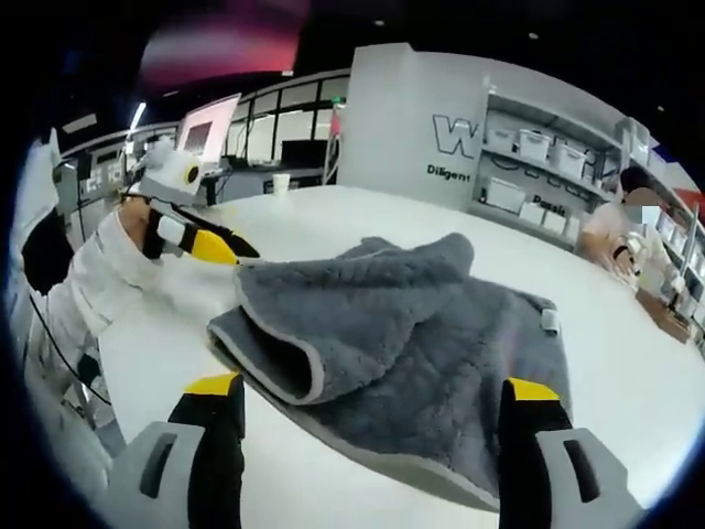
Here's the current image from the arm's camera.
### What depth would a depth sensor at the camera report for the surface at x=435, y=466?
4.2 in

### What depth would a depth sensor at the camera report for the surface at x=455, y=413?
5.8 in

### What depth would a depth sensor at the camera report for the surface at x=288, y=154?
138.9 in

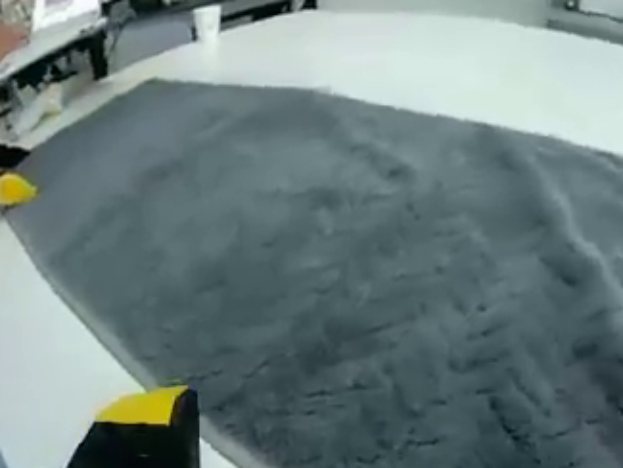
### What depth would a depth sensor at the camera report for the surface at x=309, y=399?
6.1 in

### What depth would a depth sensor at the camera report for the surface at x=439, y=373?
6.0 in

### What depth would a depth sensor at the camera report for the surface at x=420, y=156?
11.7 in

